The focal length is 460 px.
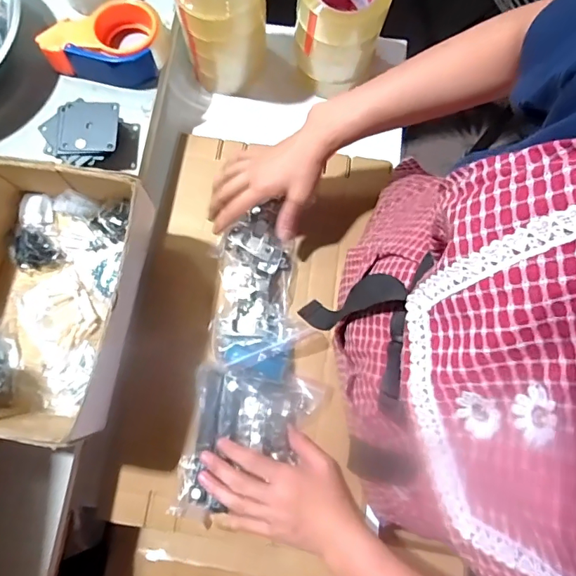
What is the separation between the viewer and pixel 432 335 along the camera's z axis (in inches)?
11.51

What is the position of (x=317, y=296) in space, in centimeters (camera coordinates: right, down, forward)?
(3.8, 0.9, 61.9)

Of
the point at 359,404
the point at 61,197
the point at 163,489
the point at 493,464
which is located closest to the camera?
the point at 493,464

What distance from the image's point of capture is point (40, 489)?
492 mm

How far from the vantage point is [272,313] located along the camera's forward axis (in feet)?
1.901

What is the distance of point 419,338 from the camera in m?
0.300

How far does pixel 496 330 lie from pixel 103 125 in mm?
463

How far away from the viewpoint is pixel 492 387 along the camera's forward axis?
0.266 metres

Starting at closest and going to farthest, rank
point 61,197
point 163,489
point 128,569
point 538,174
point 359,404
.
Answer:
point 538,174 < point 359,404 < point 61,197 < point 163,489 < point 128,569

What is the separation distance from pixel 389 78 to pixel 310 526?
476 millimetres

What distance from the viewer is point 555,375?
0.239 m

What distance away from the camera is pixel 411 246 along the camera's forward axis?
412 millimetres

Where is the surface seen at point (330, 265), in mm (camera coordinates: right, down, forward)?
(56, -31, 619)

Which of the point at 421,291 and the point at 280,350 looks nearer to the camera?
the point at 421,291

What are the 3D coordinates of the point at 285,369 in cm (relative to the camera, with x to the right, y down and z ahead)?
(-0.4, 9.6, 56.6)

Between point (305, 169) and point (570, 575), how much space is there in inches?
15.45

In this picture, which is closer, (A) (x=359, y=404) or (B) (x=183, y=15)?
(A) (x=359, y=404)

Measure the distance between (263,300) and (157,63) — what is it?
337mm

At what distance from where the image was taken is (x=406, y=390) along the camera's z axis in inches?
12.08

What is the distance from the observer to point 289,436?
1.828ft

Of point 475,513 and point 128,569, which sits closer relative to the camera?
point 475,513

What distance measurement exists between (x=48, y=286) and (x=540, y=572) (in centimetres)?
48.4

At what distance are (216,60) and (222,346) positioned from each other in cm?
37.9
